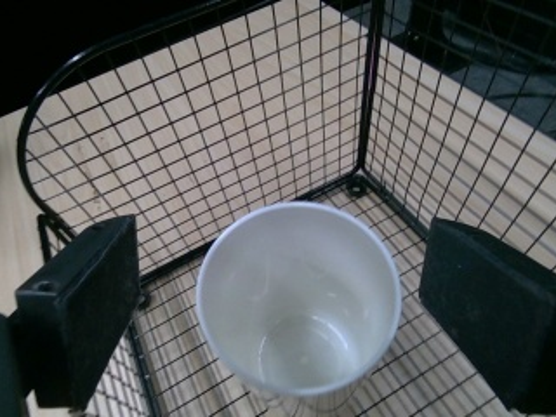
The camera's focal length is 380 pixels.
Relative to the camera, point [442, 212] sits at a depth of 276 millimeters.
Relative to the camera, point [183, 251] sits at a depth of 280 millimeters.
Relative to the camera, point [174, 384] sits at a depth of 219 millimeters.
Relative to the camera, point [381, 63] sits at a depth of 389 millimeters.
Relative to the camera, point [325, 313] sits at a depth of 227 millimeters.
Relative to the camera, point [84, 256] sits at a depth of 65 millimeters.
